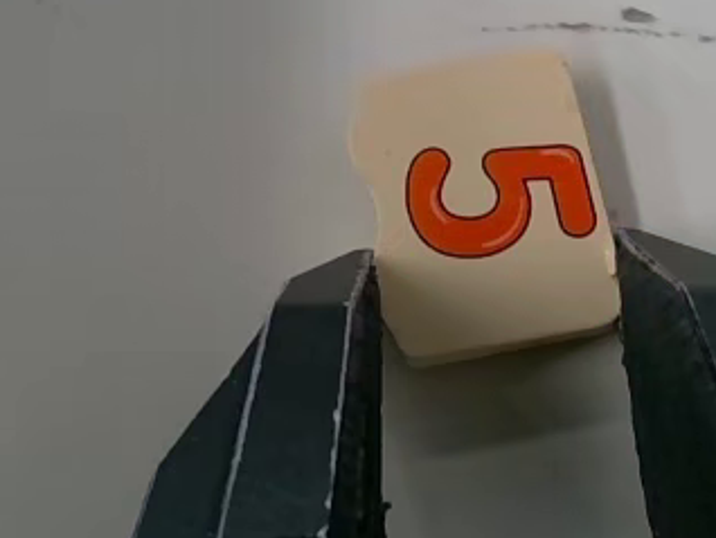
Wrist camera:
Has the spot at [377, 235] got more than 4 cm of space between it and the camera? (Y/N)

Y

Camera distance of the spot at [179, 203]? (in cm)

about 11 cm

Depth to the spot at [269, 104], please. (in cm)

about 11 cm

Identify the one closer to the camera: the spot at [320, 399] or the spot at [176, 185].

the spot at [320, 399]

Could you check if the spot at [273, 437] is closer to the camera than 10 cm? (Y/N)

Y

